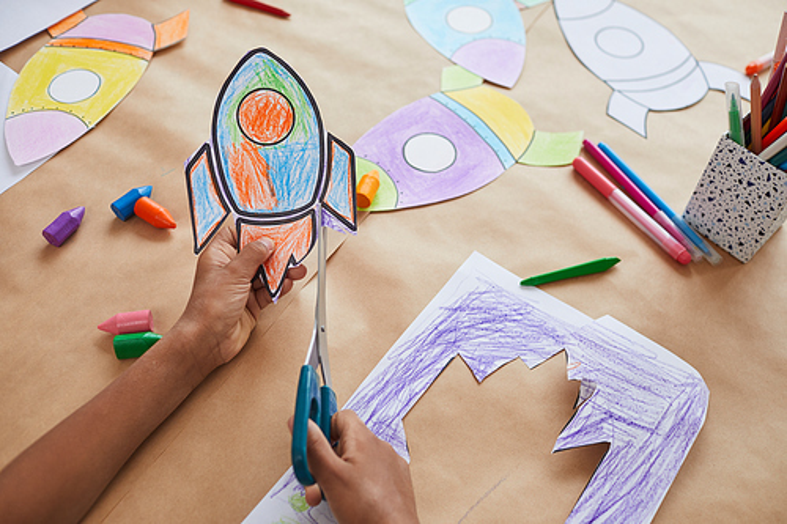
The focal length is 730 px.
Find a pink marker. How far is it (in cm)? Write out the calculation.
Position in the image: (641, 197)
Edges: (583, 140), (699, 258)
Apparent size = sqrt((699 - 583)**2 + (258 - 140)**2) = 165 px
Physical size ~ 13.8 cm
Distance = focal length * physical size / apparent size = 730 * 13.8 / 165 = 61.1 cm
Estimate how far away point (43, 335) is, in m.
0.535
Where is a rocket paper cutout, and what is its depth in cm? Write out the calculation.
Position in the image: (271, 166)
Edges: (255, 49), (277, 295)
Apparent size = sqrt((277 - 255)**2 + (295 - 49)**2) = 247 px
Physical size ~ 18.0 cm
Distance = focal length * physical size / apparent size = 730 * 18.0 / 247 = 53.2 cm
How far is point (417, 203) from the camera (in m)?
0.602
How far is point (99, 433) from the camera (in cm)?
46.9
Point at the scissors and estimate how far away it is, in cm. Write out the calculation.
Position in the image: (310, 381)
Edges: (307, 485), (320, 208)
Apparent size = sqrt((320 - 307)**2 + (485 - 208)**2) = 277 px
Physical size ~ 16.8 cm
Distance = focal length * physical size / apparent size = 730 * 16.8 / 277 = 44.3 cm
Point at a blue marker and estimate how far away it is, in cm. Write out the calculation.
Position in the image: (663, 206)
Edges: (600, 142), (718, 262)
Apparent size = sqrt((718 - 600)**2 + (262 - 142)**2) = 168 px
Physical size ~ 13.3 cm
Distance = focal length * physical size / apparent size = 730 * 13.3 / 168 = 57.8 cm
